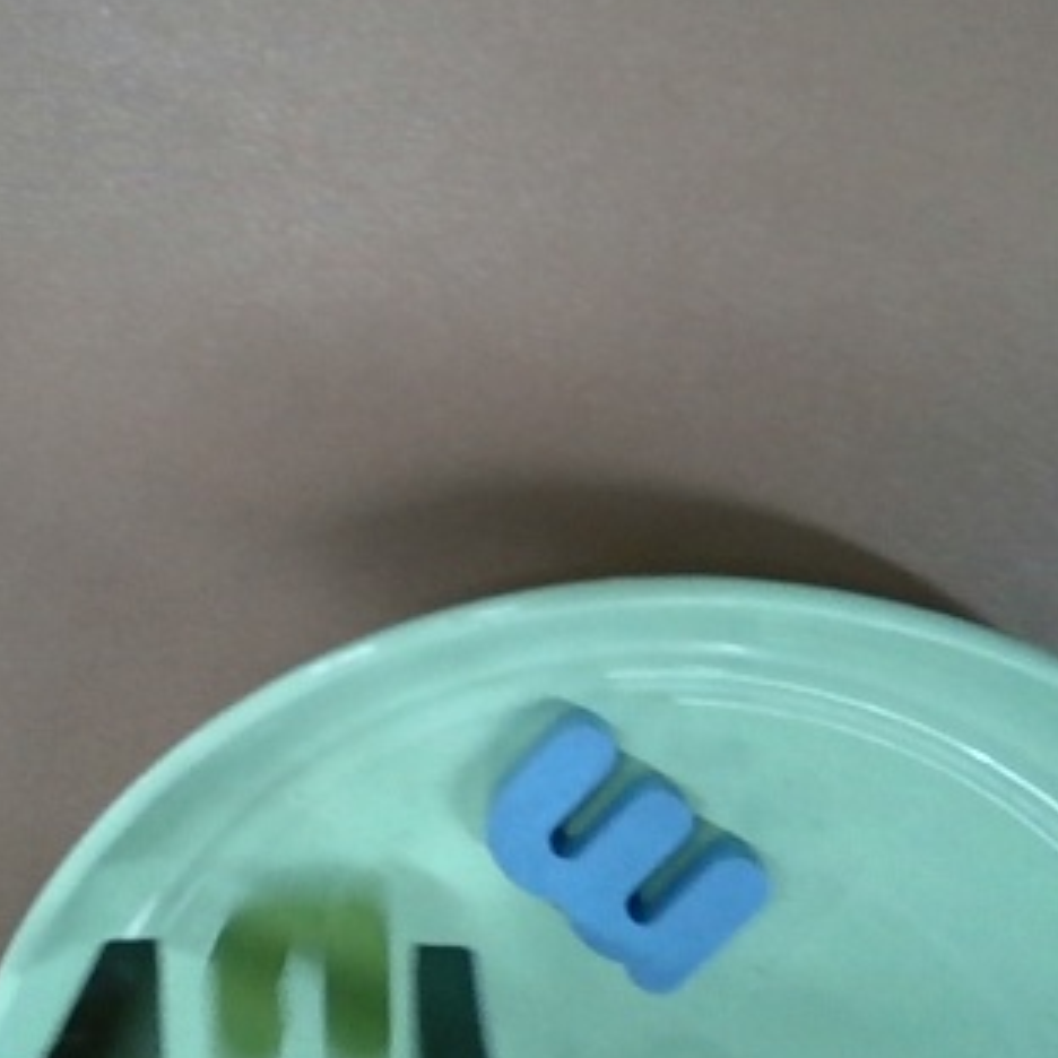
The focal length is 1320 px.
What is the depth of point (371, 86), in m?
0.175
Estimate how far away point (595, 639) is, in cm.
17.0
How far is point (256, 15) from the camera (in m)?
0.174
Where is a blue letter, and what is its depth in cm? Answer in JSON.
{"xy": [625, 846], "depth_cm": 17.8}
